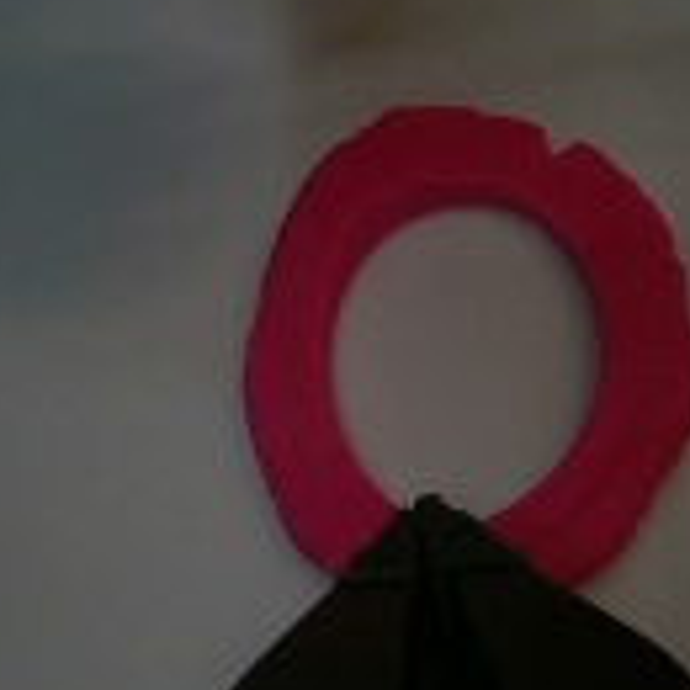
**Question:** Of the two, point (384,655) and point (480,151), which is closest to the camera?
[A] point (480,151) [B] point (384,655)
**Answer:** [B] point (384,655)

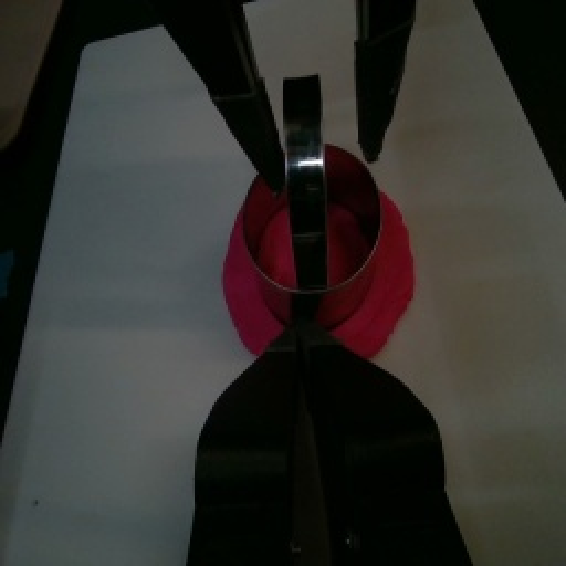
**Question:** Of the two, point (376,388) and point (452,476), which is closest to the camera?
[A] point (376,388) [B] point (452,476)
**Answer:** [A] point (376,388)

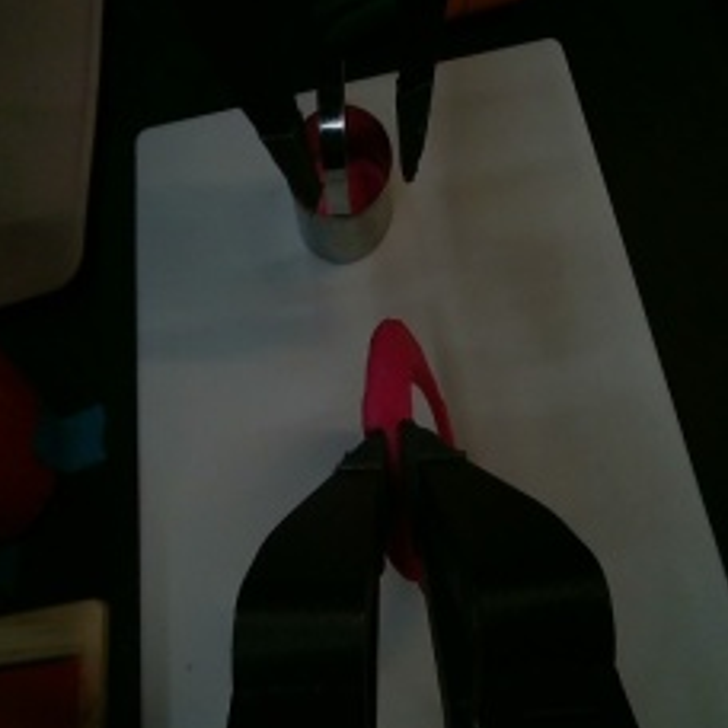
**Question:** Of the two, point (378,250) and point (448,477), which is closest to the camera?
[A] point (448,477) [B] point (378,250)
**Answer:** [A] point (448,477)

